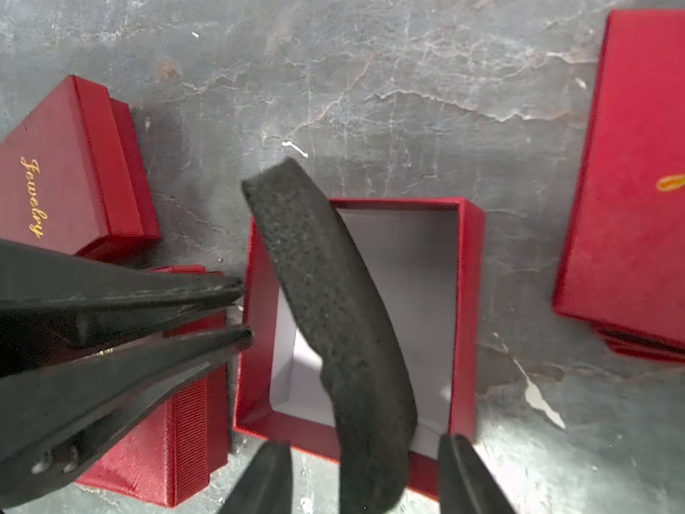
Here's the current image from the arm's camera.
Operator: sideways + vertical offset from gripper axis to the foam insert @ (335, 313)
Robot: Left 1 centimeter, up 3 centimeters
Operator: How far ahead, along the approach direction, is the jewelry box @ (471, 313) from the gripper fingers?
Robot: Around 5 centimeters
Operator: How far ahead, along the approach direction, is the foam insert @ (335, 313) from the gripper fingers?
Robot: Around 1 centimeter
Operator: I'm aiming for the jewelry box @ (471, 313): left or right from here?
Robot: Right
